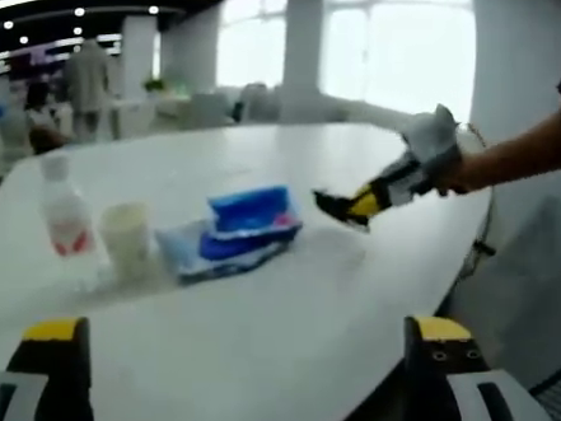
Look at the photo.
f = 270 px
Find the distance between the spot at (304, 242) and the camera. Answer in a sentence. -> The spot at (304, 242) has a depth from the camera of 44.0 centimetres.
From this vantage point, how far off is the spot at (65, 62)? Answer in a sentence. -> The spot at (65, 62) appears at a camera distance of 170.3 centimetres.
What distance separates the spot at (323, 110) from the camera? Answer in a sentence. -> The image puts the spot at (323, 110) at a depth of 188.6 centimetres.
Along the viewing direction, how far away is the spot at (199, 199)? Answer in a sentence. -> From where the picture was taken, the spot at (199, 199) is about 53.8 centimetres away.
